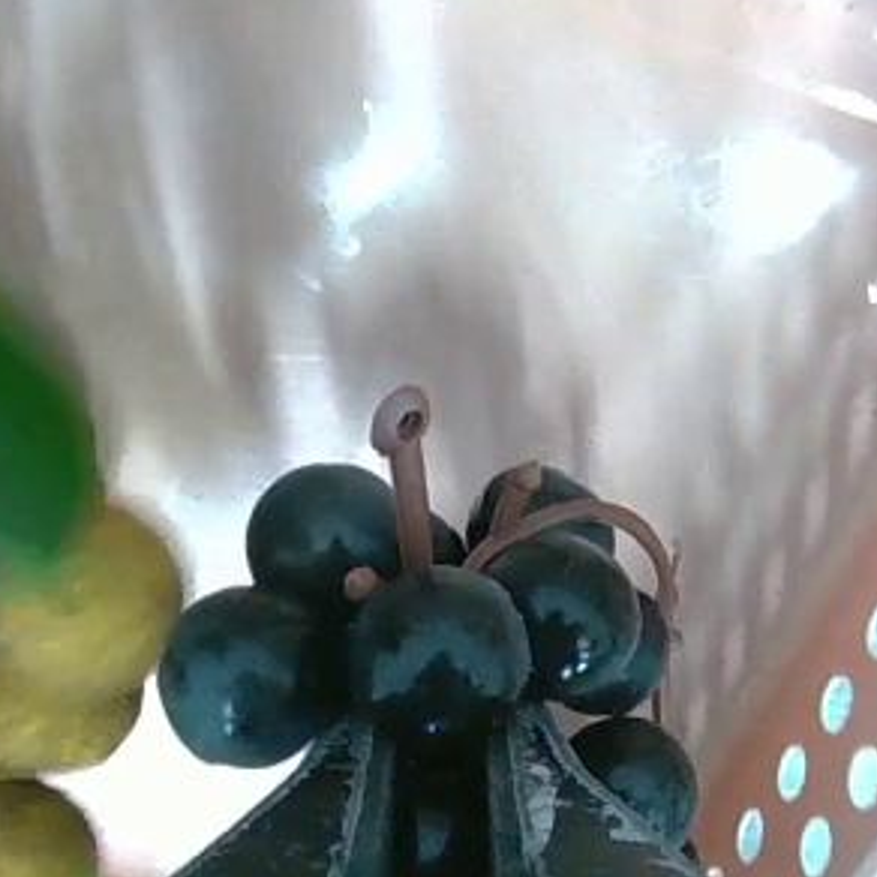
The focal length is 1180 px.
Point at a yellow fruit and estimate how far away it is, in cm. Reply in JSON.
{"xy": [88, 635], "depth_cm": 13.1}
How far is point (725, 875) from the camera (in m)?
0.188
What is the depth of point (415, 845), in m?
0.126
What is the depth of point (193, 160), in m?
0.159
